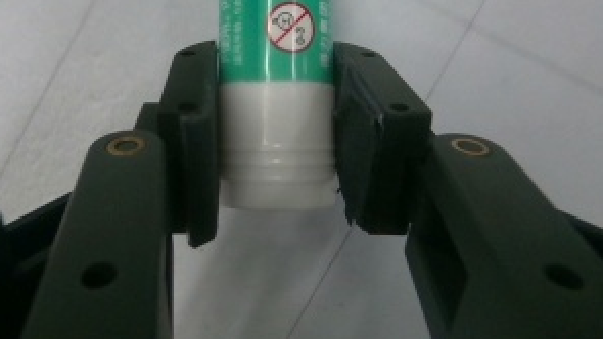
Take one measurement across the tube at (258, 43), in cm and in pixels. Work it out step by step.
Real size ≈ 2.1 cm
Edges: (220, 44), (331, 42)
Size in the image = √((331 - 220)² + (44 - 42)²) = 111 px
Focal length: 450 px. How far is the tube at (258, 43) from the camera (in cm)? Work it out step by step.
Depth = focal length · real size / size in the image = 450 · 2.1 / 111 = 8.5 cm
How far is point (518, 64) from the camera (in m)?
0.110
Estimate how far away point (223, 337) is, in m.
0.120
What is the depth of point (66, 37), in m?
0.128
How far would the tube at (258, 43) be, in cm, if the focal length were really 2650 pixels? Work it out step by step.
Depth = focal length · real size / size in the image = 2650 · 2.1 / 111 = 50.1 cm
